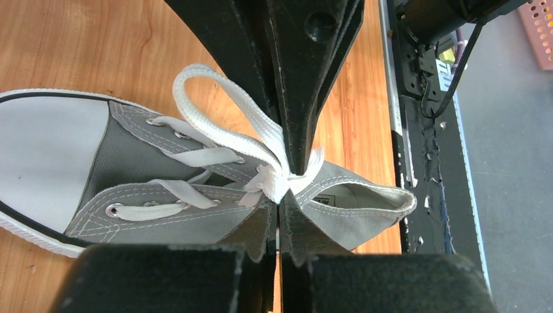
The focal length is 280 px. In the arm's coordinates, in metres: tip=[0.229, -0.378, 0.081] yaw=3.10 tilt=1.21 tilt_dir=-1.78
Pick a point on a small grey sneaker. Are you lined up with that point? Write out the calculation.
Small grey sneaker: pixel (121, 175)
Spot straight below the gripper: (238, 206)
Offset right in the image ≈ -0.076 m
Offset up in the image ≈ 0.006 m
Image right, in the arm's axes = (cos(yaw), sin(yaw)) = (cos(3.10), sin(3.10)) = (-0.999, 0.042)
Image up, in the arm's axes = (-sin(yaw), cos(yaw)) = (-0.042, -0.999)
Move = offset right × image right + offset up × image up = -0.076 × (-0.999, 0.042) + 0.006 × (-0.042, -0.999) = (0.076, -0.009) m
New position = tip + move = (0.229, -0.378) + (0.076, -0.009) = (0.305, -0.387) m
Length of the move = √(0.076² + (-0.009)²) = 0.077 m
Lined up (within 0.02 m)? 0.077 ≥ 0.02, so no
